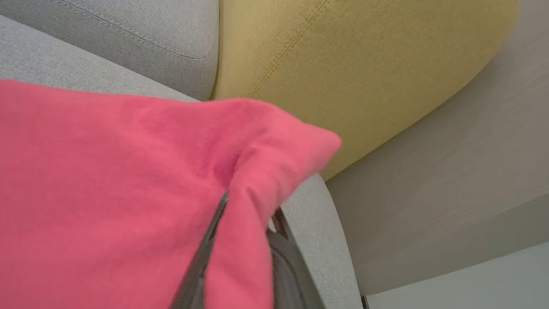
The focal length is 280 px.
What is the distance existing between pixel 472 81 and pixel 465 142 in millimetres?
99

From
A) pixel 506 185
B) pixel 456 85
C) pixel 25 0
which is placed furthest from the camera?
pixel 456 85

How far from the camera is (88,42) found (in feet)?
1.160

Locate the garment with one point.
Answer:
(52, 204)

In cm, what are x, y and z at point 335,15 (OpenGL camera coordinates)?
(7.1, 16.4, -35.2)

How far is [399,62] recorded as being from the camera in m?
0.402

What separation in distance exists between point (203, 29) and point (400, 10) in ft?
1.028

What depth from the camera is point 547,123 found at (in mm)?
395

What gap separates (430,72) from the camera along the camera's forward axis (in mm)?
424

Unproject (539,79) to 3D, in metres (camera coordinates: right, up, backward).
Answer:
(0.365, 0.103, -0.418)

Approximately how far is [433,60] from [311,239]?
0.966 feet

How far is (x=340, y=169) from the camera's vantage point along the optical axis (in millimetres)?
574

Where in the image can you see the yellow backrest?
(345, 33)

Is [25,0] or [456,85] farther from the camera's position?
[456,85]

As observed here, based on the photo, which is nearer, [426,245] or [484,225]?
[484,225]

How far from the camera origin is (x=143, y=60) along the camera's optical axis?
1.288 ft

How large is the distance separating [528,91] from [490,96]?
0.146ft

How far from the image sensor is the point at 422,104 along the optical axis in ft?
1.545

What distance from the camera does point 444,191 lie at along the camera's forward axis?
1.502 feet
